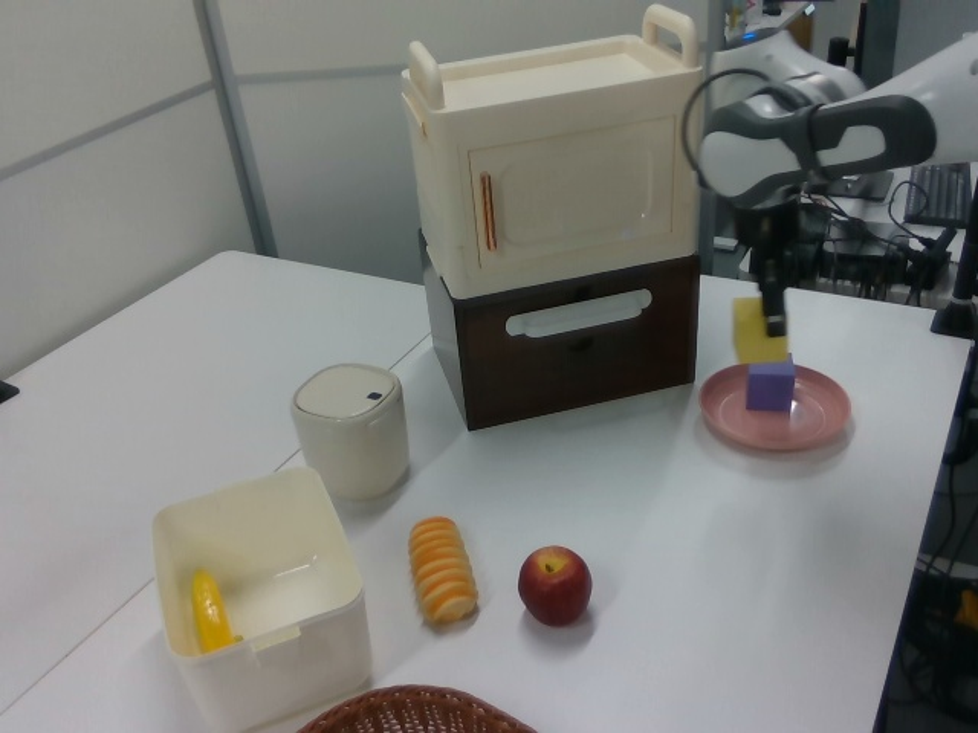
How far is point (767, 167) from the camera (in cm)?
87.1
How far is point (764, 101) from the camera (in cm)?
90.1
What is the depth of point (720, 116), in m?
0.91
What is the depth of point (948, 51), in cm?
74.1
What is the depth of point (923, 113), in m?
0.74
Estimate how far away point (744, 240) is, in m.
1.09
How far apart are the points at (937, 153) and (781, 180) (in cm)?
14.9
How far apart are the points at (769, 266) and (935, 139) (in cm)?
34.6
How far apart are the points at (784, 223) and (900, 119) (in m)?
0.32
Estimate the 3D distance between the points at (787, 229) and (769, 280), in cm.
6.1
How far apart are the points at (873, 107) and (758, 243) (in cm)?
32.5
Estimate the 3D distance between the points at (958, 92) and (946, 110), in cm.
1.6
